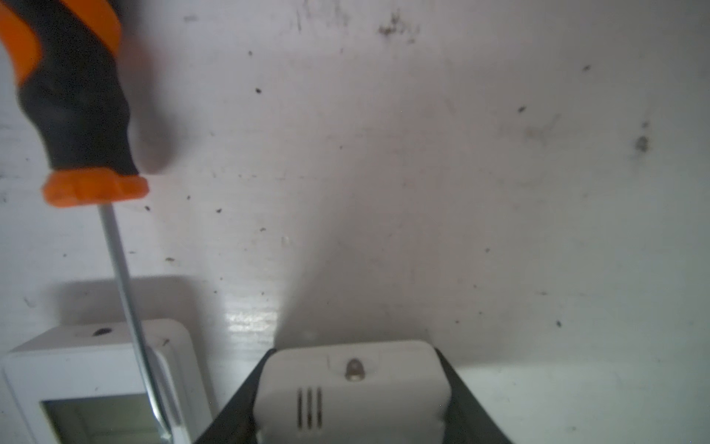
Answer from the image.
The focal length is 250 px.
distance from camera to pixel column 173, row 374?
About 8.0 centimetres.
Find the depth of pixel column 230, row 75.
About 7.2 centimetres.
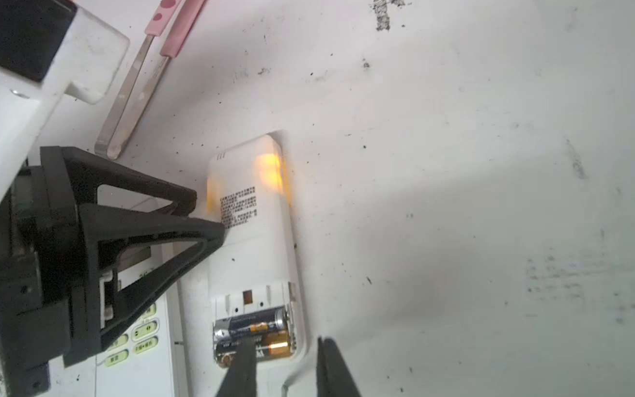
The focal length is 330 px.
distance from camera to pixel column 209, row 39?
About 29.1 centimetres.
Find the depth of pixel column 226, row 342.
About 18.0 centimetres.
